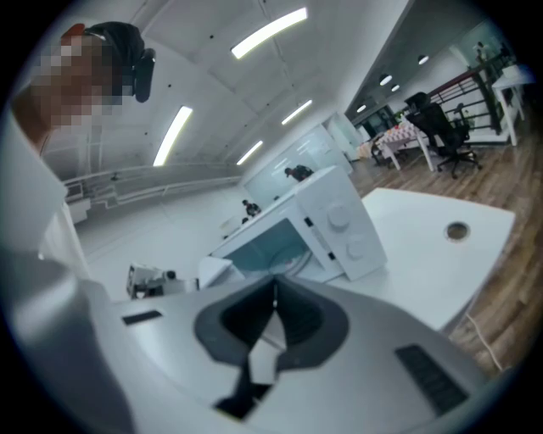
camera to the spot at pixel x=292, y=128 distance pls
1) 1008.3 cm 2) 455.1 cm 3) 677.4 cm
2

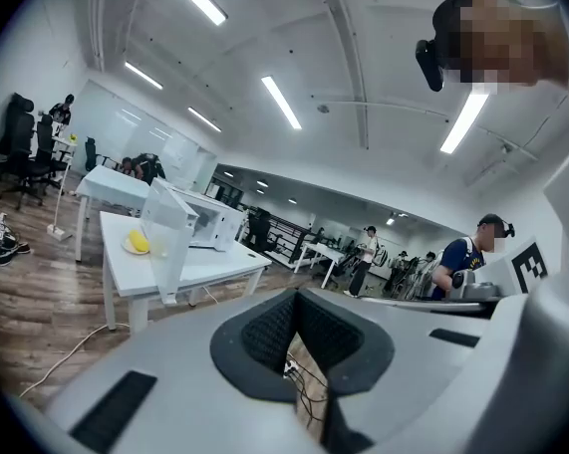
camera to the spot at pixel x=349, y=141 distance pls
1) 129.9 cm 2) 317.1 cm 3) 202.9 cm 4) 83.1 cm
2

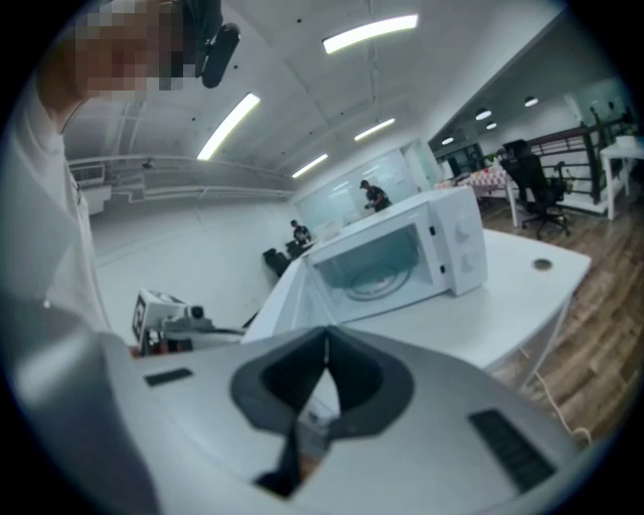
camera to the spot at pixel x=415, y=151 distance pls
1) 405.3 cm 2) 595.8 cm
1

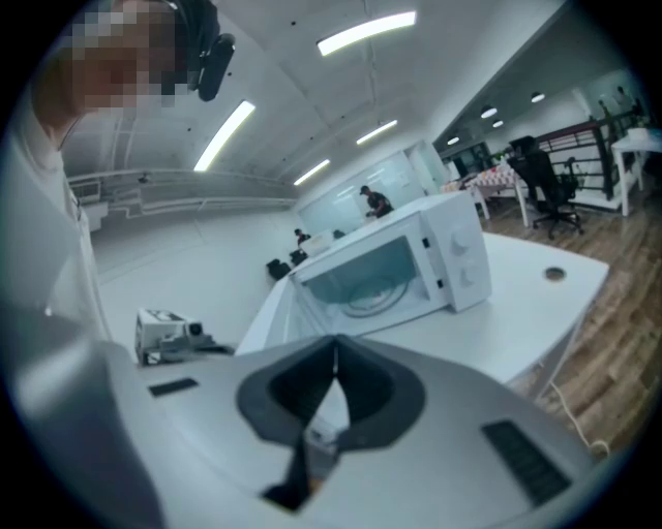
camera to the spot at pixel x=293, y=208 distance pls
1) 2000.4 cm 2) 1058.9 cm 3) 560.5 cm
3

